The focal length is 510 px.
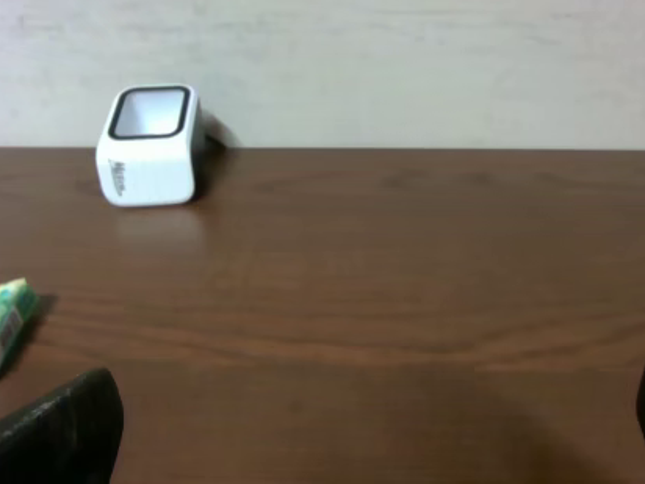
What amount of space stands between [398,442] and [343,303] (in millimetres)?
121

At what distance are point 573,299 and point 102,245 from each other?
39.2 cm

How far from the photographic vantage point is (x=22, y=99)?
0.63 meters

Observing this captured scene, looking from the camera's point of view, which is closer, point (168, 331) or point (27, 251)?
point (168, 331)

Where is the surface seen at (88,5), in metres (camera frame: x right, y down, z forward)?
(-0.249, -0.254, 0.559)

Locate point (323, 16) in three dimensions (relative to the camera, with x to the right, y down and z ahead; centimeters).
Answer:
(0.2, -23.9, 53.2)

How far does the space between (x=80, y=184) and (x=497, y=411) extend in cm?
48.7

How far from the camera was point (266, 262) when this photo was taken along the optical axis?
1.395 ft

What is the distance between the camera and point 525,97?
1.806ft

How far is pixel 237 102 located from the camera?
0.60 meters

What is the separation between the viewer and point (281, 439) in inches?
11.15

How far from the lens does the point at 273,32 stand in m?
0.55

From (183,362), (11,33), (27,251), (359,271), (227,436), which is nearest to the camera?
(227,436)

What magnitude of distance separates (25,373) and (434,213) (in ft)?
1.12

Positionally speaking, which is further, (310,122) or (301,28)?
(310,122)

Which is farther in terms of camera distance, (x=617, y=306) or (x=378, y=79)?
(x=378, y=79)

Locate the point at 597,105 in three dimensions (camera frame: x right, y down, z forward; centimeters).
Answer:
(31.4, -15.5, 54.5)

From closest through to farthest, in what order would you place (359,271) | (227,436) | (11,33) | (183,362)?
(227,436) < (183,362) < (359,271) < (11,33)

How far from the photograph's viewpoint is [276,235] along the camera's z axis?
46.0cm

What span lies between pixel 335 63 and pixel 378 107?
6.8cm

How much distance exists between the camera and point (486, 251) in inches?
16.41

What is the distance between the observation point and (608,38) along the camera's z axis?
0.51 metres

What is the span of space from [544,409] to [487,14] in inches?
15.99
